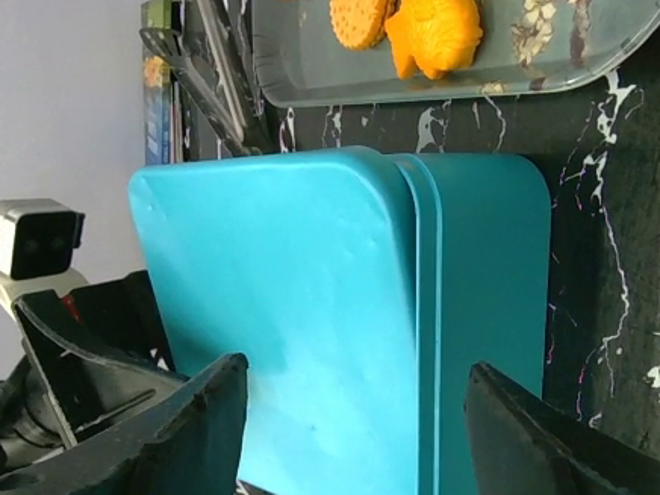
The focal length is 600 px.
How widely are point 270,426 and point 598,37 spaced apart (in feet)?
0.721

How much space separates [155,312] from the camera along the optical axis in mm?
370

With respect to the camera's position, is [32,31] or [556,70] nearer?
[556,70]

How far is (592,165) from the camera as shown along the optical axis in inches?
7.90

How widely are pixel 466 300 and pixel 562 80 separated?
76mm

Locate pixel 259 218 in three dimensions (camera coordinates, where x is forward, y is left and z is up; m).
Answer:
(0.243, 0.028, 0.011)

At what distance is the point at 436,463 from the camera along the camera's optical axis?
202 mm

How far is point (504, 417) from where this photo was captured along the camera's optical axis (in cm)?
10.3

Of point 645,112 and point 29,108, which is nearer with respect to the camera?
point 645,112

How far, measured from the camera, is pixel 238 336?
28.3 cm

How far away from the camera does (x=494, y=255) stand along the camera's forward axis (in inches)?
8.04

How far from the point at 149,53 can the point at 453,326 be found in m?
0.640

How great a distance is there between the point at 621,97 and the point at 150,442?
175 millimetres

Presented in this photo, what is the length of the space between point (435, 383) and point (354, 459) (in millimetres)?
73

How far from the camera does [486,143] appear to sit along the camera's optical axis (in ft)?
0.807

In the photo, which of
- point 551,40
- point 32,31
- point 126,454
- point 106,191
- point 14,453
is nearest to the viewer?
point 126,454

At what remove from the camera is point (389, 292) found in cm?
20.2

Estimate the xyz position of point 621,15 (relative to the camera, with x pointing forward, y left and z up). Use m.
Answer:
(0.183, -0.090, 0.071)

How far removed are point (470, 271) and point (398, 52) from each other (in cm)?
11.8

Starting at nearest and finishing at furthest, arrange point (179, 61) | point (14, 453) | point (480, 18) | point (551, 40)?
point (551, 40) < point (480, 18) < point (14, 453) < point (179, 61)

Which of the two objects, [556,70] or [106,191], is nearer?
[556,70]

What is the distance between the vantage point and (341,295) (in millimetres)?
221

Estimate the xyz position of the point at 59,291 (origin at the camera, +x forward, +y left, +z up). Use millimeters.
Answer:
(353, 159, -26)
